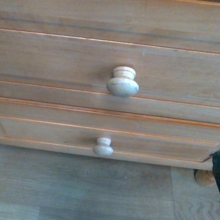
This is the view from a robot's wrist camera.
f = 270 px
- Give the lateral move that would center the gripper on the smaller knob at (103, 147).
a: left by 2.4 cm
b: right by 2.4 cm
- b
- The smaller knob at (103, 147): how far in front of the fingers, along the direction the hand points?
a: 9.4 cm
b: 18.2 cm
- b
